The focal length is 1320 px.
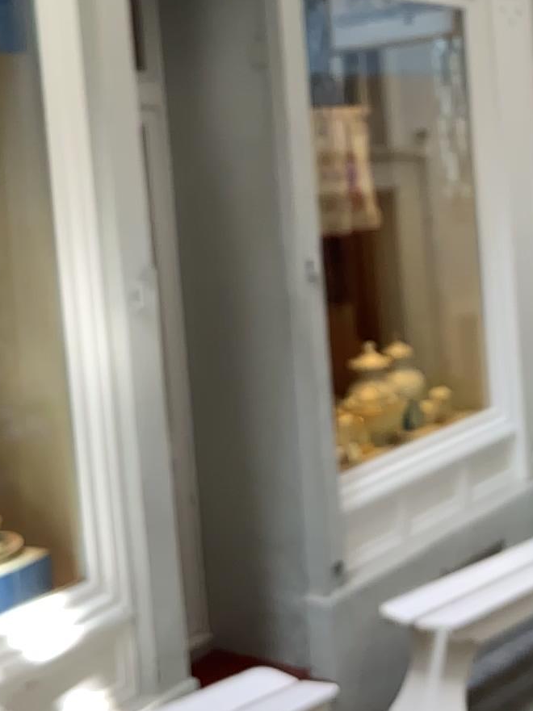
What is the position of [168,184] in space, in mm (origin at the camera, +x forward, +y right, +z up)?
(4658, -348, 608)

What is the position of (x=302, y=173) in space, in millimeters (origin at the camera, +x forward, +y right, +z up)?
(4372, 119, 612)

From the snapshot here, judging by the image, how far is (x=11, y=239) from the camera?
3.75 meters

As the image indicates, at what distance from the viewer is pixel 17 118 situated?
12.1 feet

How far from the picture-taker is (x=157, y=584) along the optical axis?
3889 millimetres

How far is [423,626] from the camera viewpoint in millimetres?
4498

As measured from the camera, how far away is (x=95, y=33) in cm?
358

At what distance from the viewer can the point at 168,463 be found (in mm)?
4644

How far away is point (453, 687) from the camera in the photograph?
14.5 ft

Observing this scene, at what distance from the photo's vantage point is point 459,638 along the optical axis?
4.53 meters

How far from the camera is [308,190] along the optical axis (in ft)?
14.5
